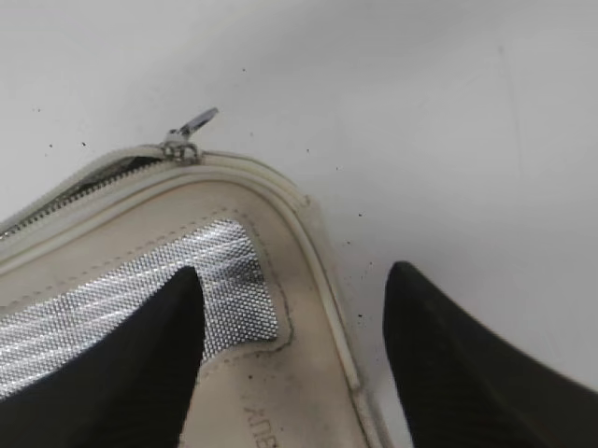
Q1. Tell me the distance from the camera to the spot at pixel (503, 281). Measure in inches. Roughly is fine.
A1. 12

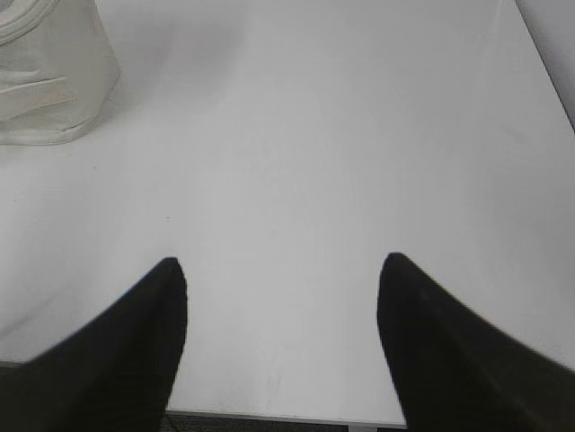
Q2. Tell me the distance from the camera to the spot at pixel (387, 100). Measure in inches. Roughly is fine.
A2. 19

